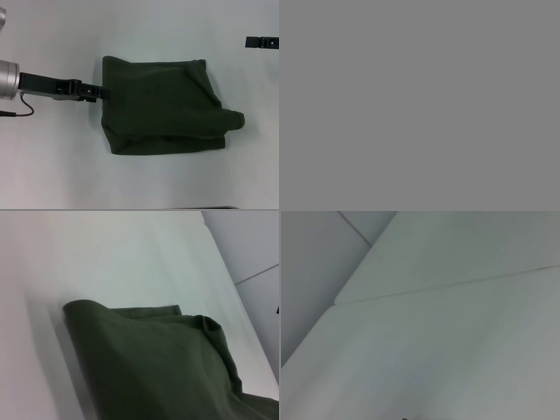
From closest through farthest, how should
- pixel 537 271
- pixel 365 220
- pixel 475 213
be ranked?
pixel 537 271, pixel 475 213, pixel 365 220

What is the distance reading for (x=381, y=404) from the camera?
1.968 ft

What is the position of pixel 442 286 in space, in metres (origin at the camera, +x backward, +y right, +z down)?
(-0.718, 0.035, -0.047)

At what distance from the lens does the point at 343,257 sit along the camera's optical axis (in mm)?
1112

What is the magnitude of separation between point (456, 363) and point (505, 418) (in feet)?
0.41

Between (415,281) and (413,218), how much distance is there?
0.994ft

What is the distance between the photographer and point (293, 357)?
0.95 meters

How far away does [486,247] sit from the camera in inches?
28.01

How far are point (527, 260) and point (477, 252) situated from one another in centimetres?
12.8

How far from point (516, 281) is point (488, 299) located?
0.04 meters

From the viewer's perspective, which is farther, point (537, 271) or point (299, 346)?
point (299, 346)

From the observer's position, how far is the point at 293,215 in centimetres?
102.9

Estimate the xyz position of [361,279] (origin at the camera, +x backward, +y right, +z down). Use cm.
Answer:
(-100.8, -13.3, -8.1)

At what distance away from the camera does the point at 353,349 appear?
77.6 cm

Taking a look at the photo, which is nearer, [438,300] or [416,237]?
[438,300]

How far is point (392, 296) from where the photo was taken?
0.82 m

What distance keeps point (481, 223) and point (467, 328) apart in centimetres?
26.9

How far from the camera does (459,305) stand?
64.2 cm

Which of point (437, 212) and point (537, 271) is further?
point (437, 212)

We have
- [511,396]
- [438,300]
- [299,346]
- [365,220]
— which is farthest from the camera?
[365,220]

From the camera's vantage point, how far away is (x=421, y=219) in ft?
3.33

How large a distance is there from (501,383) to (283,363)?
676mm

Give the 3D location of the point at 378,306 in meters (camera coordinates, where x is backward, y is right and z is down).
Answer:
(-0.834, -0.078, -0.016)
